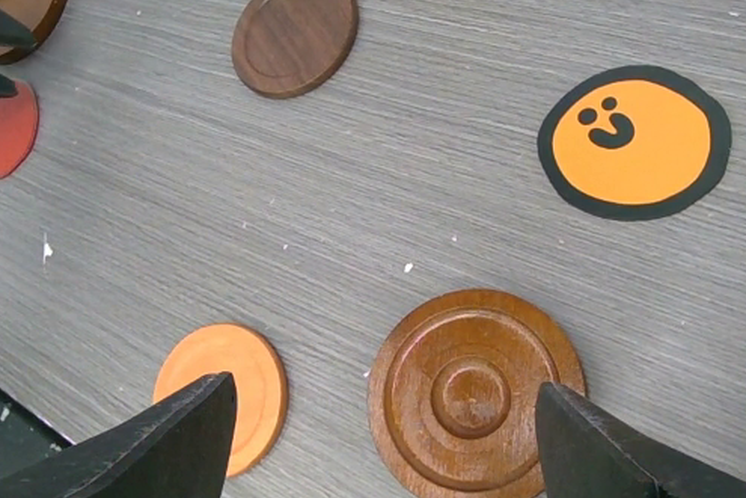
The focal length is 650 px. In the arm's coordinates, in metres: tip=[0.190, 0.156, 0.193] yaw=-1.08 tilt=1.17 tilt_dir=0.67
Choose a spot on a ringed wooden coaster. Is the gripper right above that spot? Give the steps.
Ringed wooden coaster: pixel (470, 355)
Where the gripper would land: (528, 443)
Offset right in the image ≈ -0.025 m
Offset up in the image ≈ 0.043 m
Image right, in the arm's axes = (cos(yaw), sin(yaw)) = (cos(-1.08), sin(-1.08)) = (0.471, -0.882)
Image up, in the arm's axes = (-sin(yaw), cos(yaw)) = (0.882, 0.471)
Move = offset right × image right + offset up × image up = -0.025 × (0.471, -0.882) + 0.043 × (0.882, 0.471) = (0.026, 0.042) m
Target = tip + move = (0.190, 0.156) + (0.026, 0.042) = (0.216, 0.198) m
Length of the move = √(0.026² + 0.042²) = 0.049 m
Lined up (within 0.02 m)? 0.049 ≥ 0.02, so no
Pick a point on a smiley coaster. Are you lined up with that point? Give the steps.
Smiley coaster: pixel (635, 132)
Where the gripper would land: (528, 443)
Offset right in the image ≈ 0.061 m
Offset up in the image ≈ 0.151 m
Image right, in the arm's axes = (cos(yaw), sin(yaw)) = (cos(-1.08), sin(-1.08)) = (0.471, -0.882)
Image up, in the arm's axes = (-sin(yaw), cos(yaw)) = (0.882, 0.471)
Move = offset right × image right + offset up × image up = 0.061 × (0.471, -0.882) + 0.151 × (0.882, 0.471) = (0.162, 0.017) m
Target = tip + move = (0.190, 0.156) + (0.162, 0.017) = (0.352, 0.173) m
Length of the move = √(0.162² + 0.017²) = 0.163 m
Lined up (within 0.02 m)? 0.163 ≥ 0.02, so no
